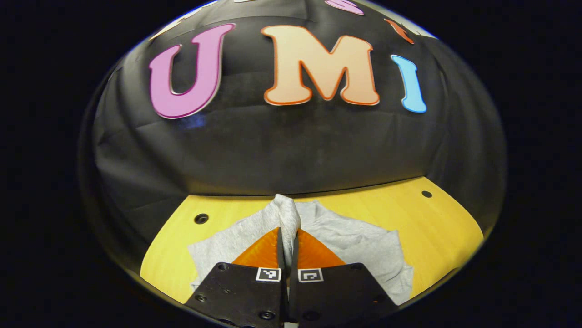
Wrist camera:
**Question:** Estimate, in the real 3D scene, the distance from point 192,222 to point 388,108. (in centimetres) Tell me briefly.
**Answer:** Approximately 73.4 centimeters.

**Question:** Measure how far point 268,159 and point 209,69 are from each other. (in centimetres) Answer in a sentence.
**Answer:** My estimate is 33.7 centimeters.

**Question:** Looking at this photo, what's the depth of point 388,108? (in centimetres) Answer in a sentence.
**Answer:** It's about 35.2 centimeters away.

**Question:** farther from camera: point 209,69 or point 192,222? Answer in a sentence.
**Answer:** Point 192,222, it's more distant.

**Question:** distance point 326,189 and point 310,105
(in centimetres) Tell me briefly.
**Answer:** 31.0 centimeters

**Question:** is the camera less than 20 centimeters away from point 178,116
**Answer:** No

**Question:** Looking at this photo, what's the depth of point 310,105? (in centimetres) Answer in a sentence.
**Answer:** It's roughly 35.0 centimeters from the lens.

